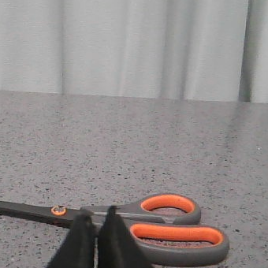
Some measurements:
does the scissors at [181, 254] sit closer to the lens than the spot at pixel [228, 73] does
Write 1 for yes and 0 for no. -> 1
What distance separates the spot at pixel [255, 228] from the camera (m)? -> Estimated at 0.311 metres.
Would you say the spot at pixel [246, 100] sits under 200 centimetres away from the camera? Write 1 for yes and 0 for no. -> 1
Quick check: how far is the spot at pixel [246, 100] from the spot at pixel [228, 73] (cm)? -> Looks like 6.6 centimetres.
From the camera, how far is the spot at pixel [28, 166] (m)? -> Approximately 0.360 metres.
